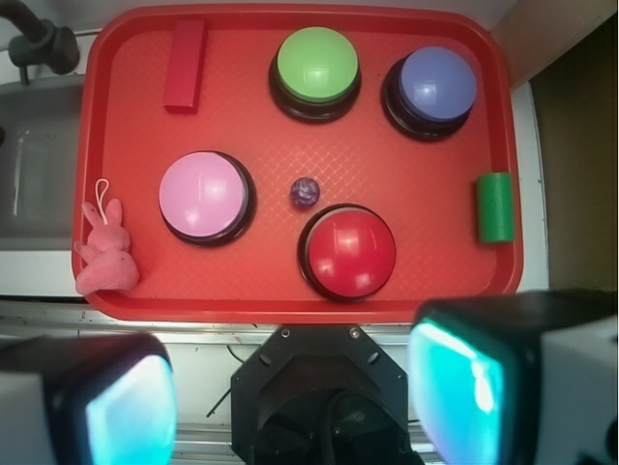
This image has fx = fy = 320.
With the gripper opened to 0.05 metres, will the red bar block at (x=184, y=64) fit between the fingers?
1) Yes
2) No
1) Yes
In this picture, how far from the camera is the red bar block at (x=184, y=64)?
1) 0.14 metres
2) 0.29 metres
2) 0.29 metres
